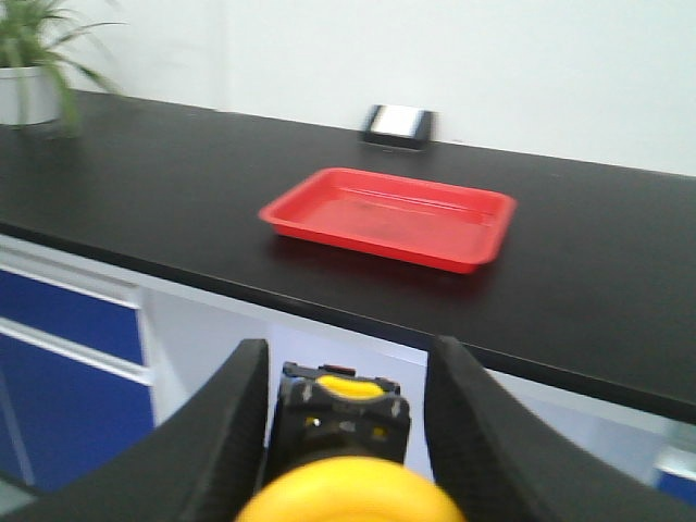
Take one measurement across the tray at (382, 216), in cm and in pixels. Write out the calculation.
True span ~ 34.0 cm
Edge pixels: (276, 200), (503, 236)
Span in pixels = sqrt((503 - 276)**2 + (236 - 200)**2) = 230 px
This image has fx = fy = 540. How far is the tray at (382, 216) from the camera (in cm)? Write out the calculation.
Depth = focal length * true span / span in pixels = 540 * 34.0 / 230 = 79.8 cm
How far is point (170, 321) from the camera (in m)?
0.831
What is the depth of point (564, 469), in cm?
7.0
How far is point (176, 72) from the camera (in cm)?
149.4
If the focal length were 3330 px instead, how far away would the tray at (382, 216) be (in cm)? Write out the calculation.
Depth = focal length * true span / span in pixels = 3330 * 34.0 / 230 = 492.3 cm
